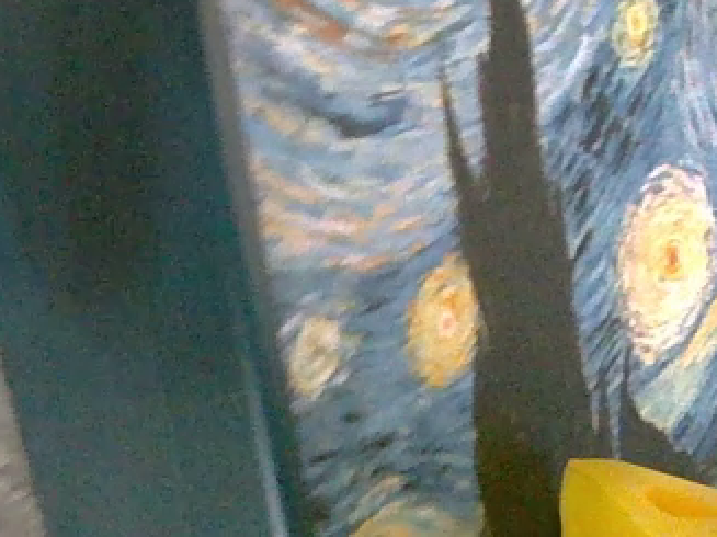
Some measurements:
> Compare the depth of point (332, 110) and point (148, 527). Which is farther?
My answer is point (148, 527).
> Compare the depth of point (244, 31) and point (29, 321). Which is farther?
My answer is point (29, 321).
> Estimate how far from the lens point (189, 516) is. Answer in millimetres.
Around 84mm.
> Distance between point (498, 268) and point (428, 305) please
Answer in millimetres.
Looks like 10mm.
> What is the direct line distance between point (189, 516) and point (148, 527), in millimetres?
Around 14mm, point to point.
